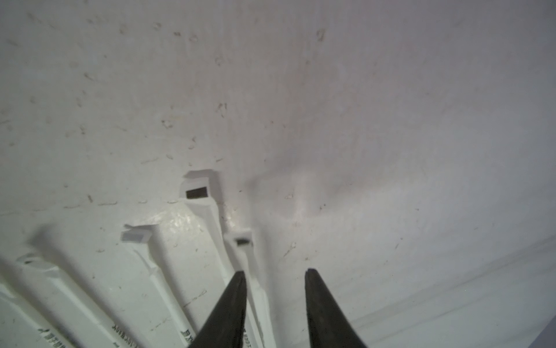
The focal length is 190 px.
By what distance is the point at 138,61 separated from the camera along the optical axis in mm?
75

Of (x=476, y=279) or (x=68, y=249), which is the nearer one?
(x=68, y=249)

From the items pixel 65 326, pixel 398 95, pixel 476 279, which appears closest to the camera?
pixel 398 95

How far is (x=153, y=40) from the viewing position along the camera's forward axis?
73 millimetres

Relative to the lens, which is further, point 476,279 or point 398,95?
point 476,279

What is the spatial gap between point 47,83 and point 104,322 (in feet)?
0.435

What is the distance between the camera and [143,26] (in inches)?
2.79

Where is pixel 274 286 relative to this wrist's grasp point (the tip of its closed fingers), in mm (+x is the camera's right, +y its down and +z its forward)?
(-1, 24, 39)

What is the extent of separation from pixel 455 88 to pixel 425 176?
0.044 meters

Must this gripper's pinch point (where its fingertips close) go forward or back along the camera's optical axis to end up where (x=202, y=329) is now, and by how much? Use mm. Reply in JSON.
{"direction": "back", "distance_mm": 32}

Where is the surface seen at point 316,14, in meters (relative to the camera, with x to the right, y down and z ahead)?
(0.016, -0.056, 0.075)

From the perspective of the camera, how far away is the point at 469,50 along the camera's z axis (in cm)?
8.7

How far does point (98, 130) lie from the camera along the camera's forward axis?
0.272ft

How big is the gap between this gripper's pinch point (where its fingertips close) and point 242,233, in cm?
3.1

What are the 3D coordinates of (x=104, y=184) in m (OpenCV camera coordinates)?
(-0.081, 0.007, 0.093)

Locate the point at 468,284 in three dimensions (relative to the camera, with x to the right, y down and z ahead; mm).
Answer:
(160, 88, 160)

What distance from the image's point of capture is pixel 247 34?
0.076 metres

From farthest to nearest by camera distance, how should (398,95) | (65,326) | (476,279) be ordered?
(476,279), (65,326), (398,95)

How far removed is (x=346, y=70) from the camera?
3.32 inches

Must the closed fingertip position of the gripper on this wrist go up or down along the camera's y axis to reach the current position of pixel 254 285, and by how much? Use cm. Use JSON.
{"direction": "down", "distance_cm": 2.2}

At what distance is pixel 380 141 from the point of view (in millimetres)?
100

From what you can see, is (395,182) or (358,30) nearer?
(358,30)

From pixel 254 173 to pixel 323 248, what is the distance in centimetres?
6.7

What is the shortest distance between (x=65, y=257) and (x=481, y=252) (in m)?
0.271

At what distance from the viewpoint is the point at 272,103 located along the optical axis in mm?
87

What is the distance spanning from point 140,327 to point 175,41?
0.171 m

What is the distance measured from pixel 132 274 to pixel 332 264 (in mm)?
125
